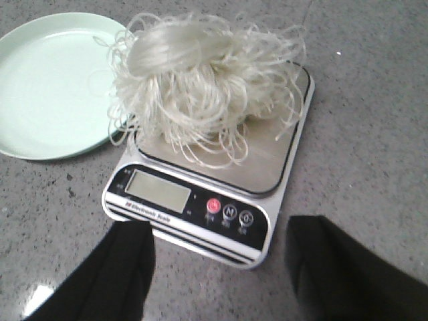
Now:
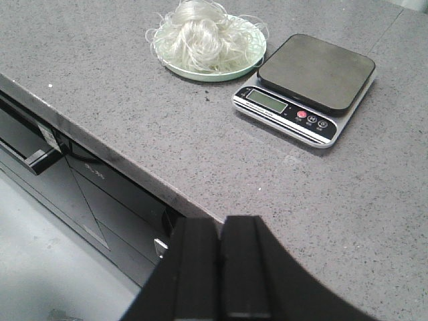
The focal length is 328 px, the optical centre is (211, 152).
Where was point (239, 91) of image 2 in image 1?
[113, 181]
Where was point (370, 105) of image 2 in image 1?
[311, 141]
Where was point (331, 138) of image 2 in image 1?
[261, 248]
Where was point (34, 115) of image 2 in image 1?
out of view
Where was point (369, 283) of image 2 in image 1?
out of view
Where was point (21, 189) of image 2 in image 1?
out of view
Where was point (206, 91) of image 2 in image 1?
[69, 177]
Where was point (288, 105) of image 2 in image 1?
[191, 191]
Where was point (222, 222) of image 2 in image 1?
out of view
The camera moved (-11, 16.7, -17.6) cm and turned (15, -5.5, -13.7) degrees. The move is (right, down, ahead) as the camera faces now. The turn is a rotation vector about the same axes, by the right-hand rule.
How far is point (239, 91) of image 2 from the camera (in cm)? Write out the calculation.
Same point in image 1: (113, 181)
Lens distortion: small
Corrected for the turn = (113, 181) rotated by (-15, 5.5, 13.7) degrees = (128, 247)
Parallax in y = 247 - 91 = 156 px
Pixels from centre = 247 - 152 = 95 px
Depth = (focal length × move down - pixels from centre × move ahead) / parallax = (328 × 16.7 - 95 × (-17.6)) / 156 = (5477.6 - (-1672)) / 156 = 7149.6 / 156 = 45.8 cm
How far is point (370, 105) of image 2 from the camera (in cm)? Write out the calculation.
Same point in image 1: (311, 141)
Lens distortion: small
Corrected for the turn = (311, 141) rotated by (-15, 5.5, 13.7) degrees = (340, 259)
Parallax in y = 259 - 105 = 154 px
Pixels from centre = 259 - 152 = 107 px
Depth = (focal length × move down - pixels from centre × move ahead) / parallax = (328 × 16.7 - 107 × (-17.6)) / 154 = (5477.6 - (-1883.2)) / 154 = 7360.8 / 154 = 47.8 cm
